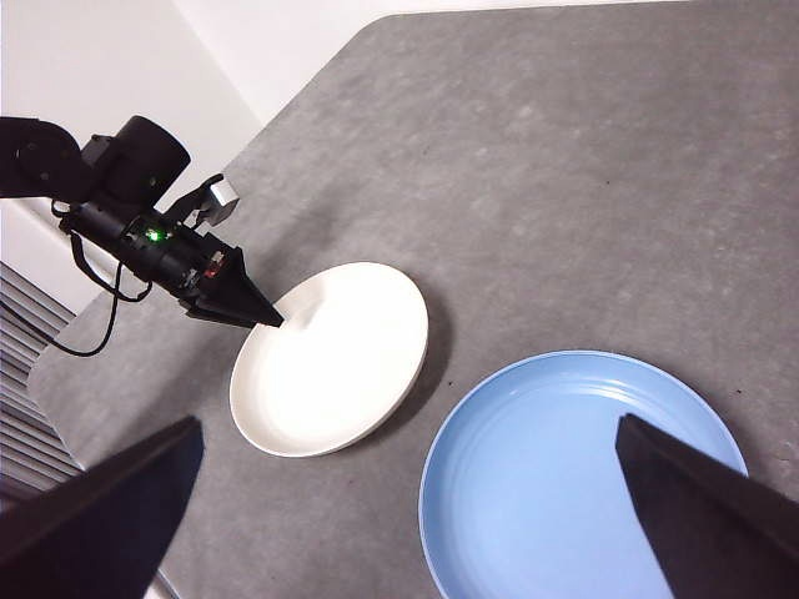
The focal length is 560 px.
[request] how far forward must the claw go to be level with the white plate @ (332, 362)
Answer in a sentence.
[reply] The approach depth from the fingertips to the white plate @ (332, 362) is about 35.4 centimetres.
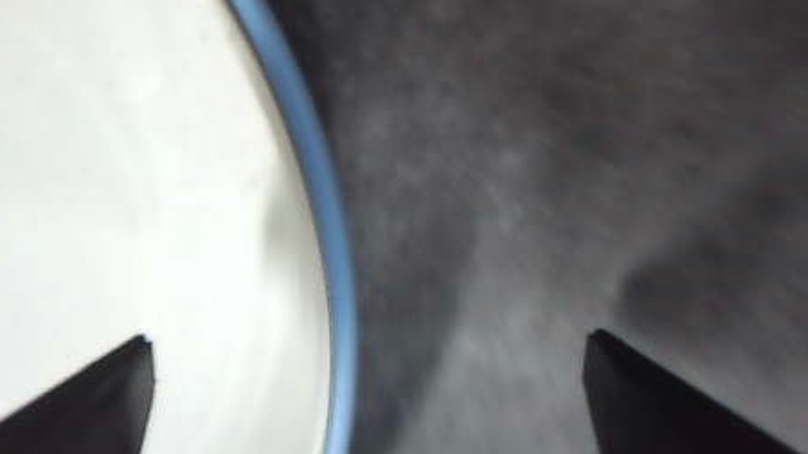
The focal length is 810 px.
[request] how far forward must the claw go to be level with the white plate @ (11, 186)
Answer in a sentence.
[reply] The approach depth from the fingertips to the white plate @ (11, 186) is about 3.9 centimetres.
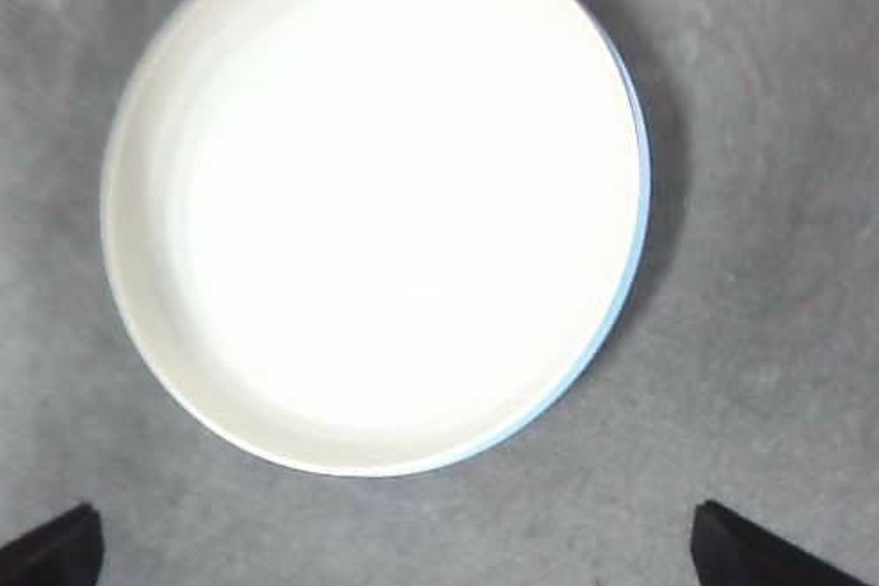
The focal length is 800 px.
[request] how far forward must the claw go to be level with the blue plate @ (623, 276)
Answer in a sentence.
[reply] The approach depth from the fingertips to the blue plate @ (623, 276) is about 14.7 centimetres.
